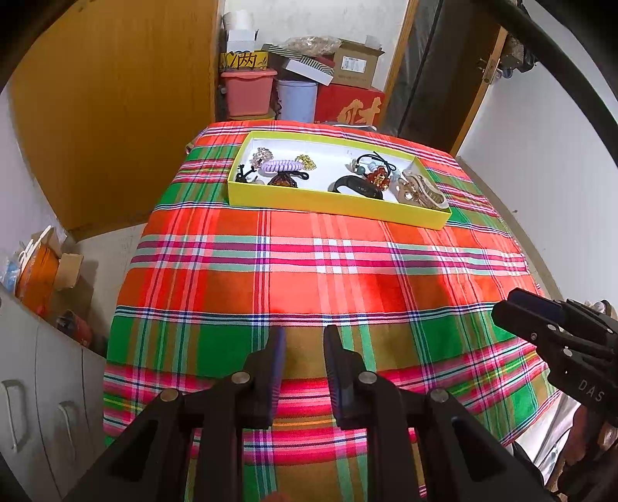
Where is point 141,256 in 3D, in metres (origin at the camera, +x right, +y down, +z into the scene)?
(-0.167, -0.013, 0.200)

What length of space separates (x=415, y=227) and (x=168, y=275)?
0.29 m

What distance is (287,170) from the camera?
0.28 metres

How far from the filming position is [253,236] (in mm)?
234

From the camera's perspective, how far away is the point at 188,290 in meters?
0.19

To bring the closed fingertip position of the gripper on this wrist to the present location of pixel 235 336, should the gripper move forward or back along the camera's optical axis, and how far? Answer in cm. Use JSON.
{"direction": "forward", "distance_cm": 4.4}

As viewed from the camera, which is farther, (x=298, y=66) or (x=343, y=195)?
(x=298, y=66)

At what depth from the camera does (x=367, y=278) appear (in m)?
0.22

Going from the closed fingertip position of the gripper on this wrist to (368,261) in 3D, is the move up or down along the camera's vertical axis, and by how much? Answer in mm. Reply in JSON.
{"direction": "up", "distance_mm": 43}

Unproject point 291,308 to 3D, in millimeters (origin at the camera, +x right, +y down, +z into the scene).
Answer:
(-12, 33, 196)

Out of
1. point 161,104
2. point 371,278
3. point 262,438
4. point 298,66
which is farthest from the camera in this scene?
point 298,66

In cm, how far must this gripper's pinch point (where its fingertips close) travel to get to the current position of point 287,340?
5.5

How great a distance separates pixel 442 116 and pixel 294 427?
2.37m

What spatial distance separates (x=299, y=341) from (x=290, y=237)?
0.11 metres

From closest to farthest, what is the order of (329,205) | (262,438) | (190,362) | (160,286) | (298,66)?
(262,438), (190,362), (160,286), (329,205), (298,66)

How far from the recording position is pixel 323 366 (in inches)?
6.73

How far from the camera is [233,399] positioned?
0.07 meters

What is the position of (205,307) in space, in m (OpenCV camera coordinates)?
(-0.083, 0.032, 0.184)

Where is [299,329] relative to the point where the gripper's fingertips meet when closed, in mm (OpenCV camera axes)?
(-5, 14, 56)

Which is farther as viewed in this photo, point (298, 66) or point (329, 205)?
point (298, 66)

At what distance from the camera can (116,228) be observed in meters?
0.79

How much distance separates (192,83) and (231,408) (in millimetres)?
783

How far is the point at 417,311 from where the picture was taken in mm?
209

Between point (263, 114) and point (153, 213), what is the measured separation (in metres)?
0.86

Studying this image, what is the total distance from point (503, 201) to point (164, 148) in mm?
2156

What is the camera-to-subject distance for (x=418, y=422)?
2.47 inches

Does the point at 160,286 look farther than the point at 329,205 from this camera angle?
No
